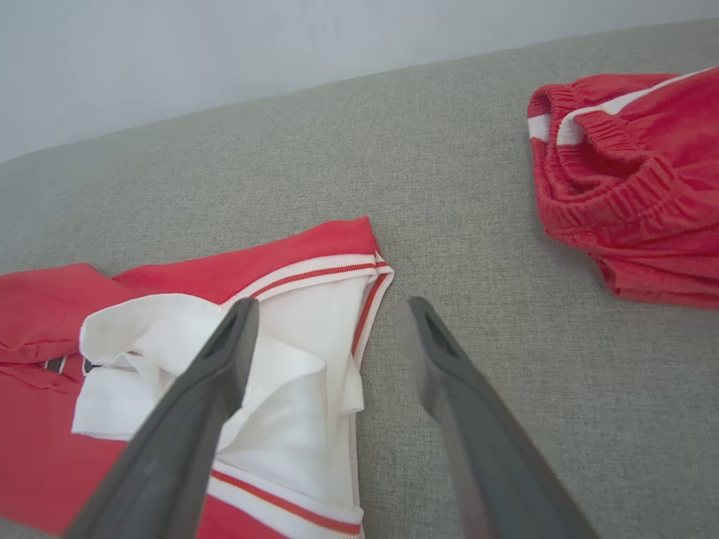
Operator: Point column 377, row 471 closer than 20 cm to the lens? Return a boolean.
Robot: True
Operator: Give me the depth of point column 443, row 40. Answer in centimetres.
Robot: Roughly 45.6 cm.
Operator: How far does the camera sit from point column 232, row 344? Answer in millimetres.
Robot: It's roughly 84 mm from the lens.
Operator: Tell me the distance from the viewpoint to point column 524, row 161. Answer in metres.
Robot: Depth: 0.228 m.
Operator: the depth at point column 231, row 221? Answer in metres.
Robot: Around 0.260 m.
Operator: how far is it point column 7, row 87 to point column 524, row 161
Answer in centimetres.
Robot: About 83.4 cm.
